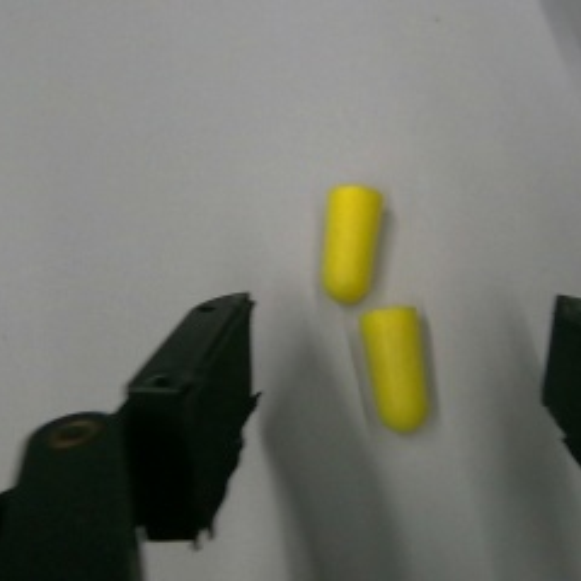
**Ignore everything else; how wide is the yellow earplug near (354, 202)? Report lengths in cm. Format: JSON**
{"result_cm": 1.1}

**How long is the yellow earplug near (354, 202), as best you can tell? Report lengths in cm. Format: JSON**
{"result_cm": 2.5}

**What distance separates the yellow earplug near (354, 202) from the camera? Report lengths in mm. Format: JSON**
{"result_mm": 110}

